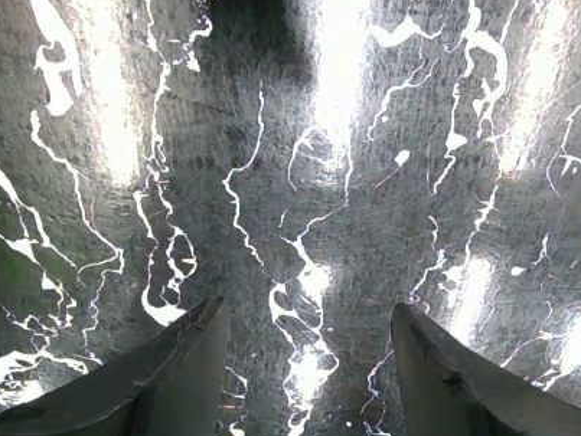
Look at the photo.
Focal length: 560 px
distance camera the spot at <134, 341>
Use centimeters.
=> 25.9 cm
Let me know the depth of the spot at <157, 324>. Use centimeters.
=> 25.4 cm
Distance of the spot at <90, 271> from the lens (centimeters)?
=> 23.2 cm
